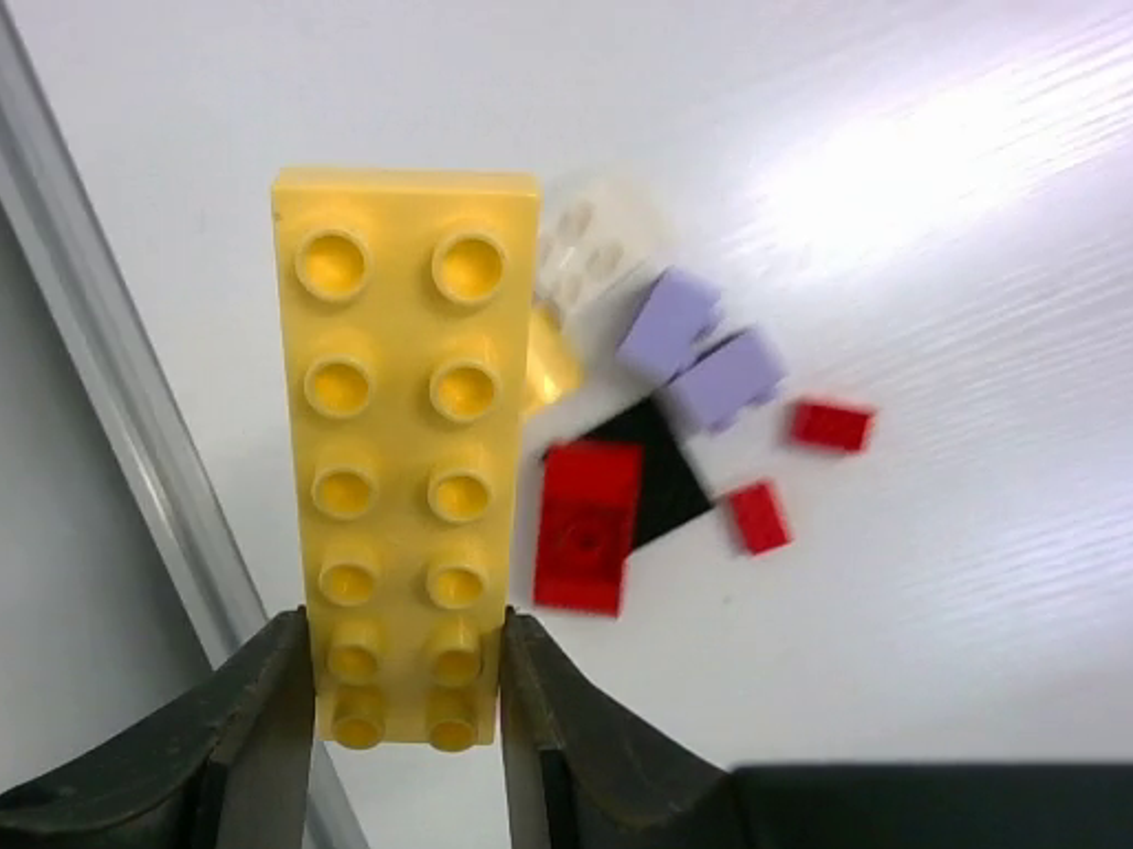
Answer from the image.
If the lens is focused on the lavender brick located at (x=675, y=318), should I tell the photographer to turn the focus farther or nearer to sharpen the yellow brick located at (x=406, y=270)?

nearer

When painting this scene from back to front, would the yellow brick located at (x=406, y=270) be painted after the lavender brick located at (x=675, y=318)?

yes

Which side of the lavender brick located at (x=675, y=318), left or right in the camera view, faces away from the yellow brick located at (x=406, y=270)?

right

